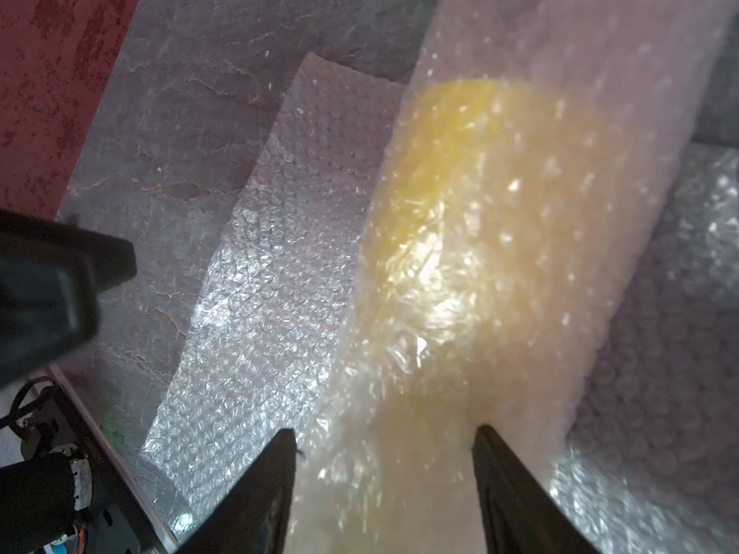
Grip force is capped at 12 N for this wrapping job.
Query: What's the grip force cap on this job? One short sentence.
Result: Grip force is capped at 12 N.
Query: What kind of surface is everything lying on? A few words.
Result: A worn, scratched grey surface
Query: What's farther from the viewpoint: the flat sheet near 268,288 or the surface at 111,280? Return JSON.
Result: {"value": "flat sheet near 268,288"}
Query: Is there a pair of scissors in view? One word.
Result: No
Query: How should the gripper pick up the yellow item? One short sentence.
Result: Grip it gently through the wrap so the bubbles don't pop and the wrap doesn't slip off.
